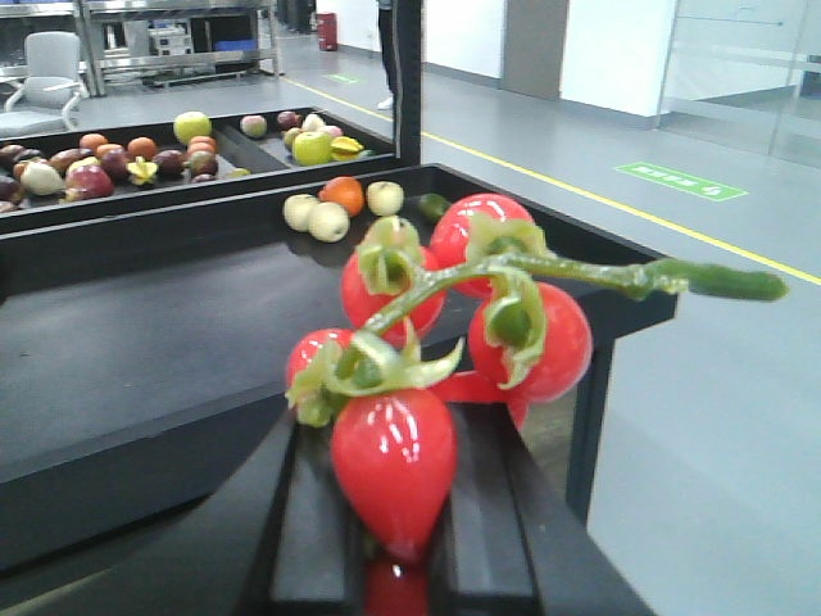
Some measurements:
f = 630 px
(1) How wide is the glossy red fruit seen at (394,439), for grasping purposes?
Solution: approximately 1.6 centimeters
